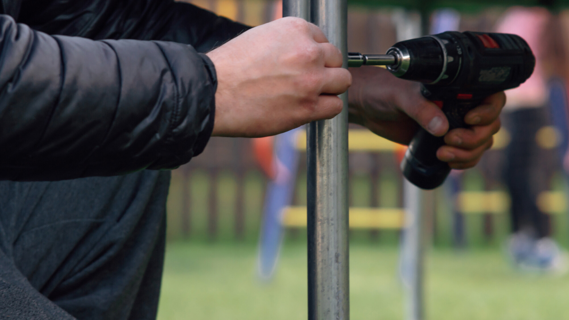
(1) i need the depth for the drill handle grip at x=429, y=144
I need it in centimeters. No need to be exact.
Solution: 146
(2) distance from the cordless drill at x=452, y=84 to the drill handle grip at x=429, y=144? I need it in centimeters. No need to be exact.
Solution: 15
